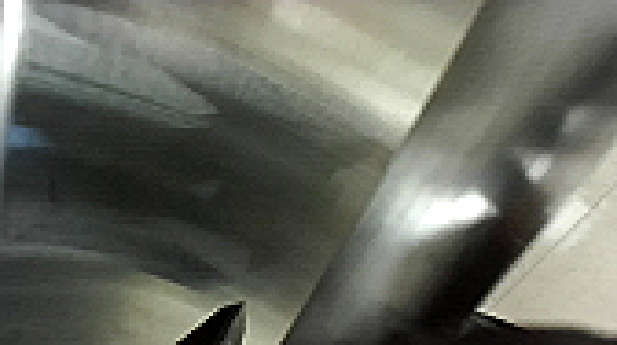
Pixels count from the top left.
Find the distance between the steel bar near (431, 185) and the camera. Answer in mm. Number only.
113

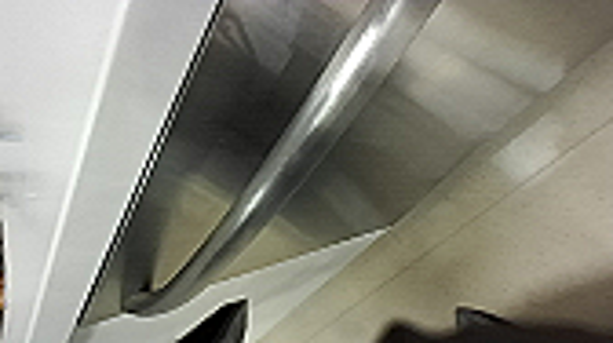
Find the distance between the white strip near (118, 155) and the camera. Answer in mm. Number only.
181

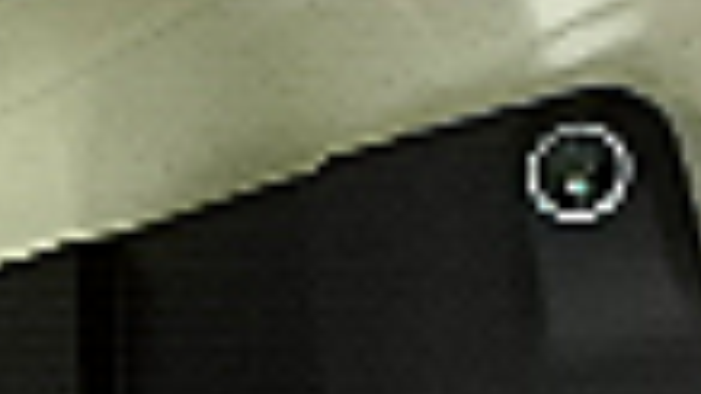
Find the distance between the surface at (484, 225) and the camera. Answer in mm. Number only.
489

